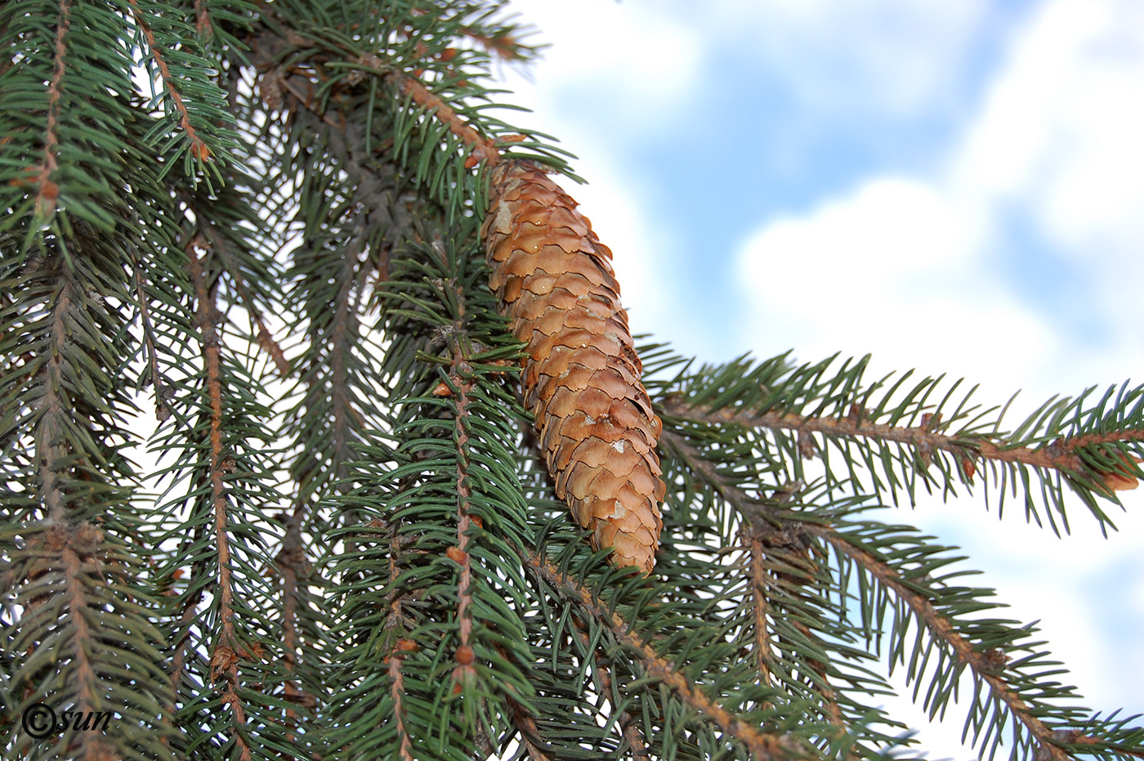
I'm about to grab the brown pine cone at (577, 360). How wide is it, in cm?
3.1 cm

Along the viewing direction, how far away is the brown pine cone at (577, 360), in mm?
294 mm

